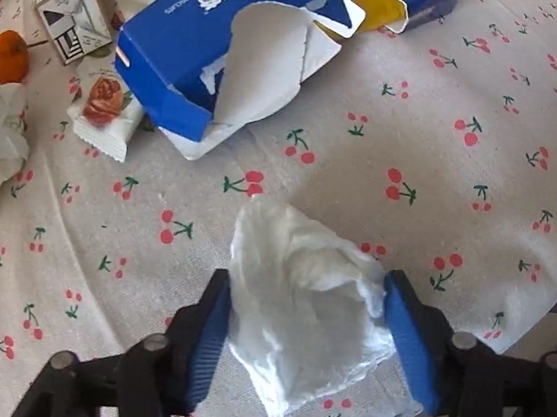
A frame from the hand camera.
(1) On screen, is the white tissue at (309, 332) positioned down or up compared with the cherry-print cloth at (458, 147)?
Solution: down
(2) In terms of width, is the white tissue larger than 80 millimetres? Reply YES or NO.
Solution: NO
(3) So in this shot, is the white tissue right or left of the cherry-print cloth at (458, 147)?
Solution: left
